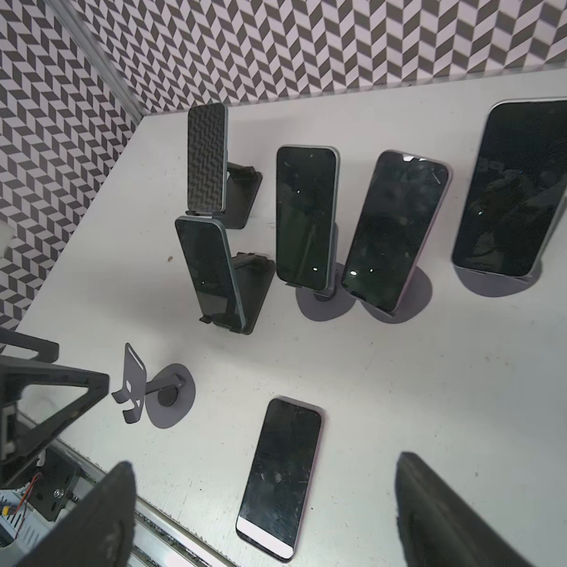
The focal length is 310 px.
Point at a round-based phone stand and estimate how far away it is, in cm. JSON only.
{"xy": [416, 298], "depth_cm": 38.3}
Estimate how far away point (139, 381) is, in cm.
38.4
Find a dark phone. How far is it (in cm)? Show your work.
Location: (410, 180)
Edges: (360, 217), (423, 241)
Span in pixels = √((423 - 360)² + (241 - 217)²) = 67 px
Actual span ≈ 6.4 cm
Distance from the camera = focal length · actual span / span in pixels = 310 · 6.4 / 67 = 29.6 cm
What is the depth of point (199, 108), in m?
0.462
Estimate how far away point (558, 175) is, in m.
0.254
